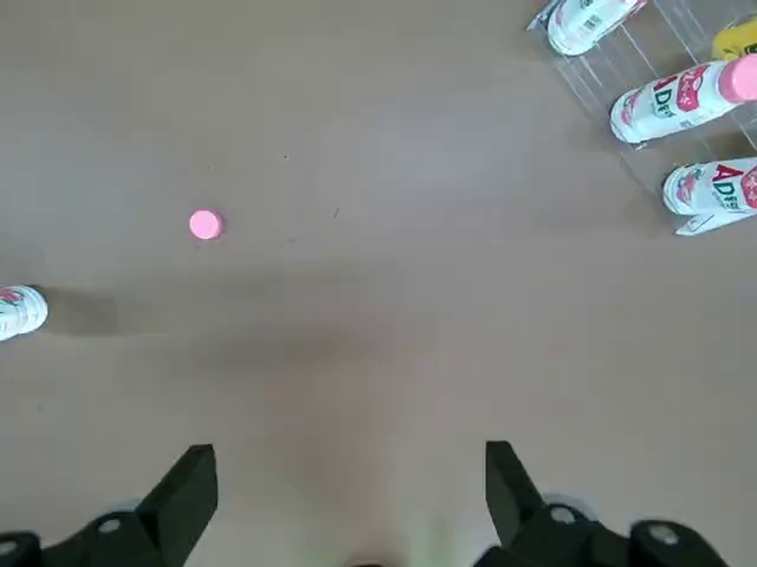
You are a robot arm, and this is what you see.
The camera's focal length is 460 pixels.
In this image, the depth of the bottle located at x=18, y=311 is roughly 58.2cm.
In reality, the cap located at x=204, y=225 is 4.2cm wide.
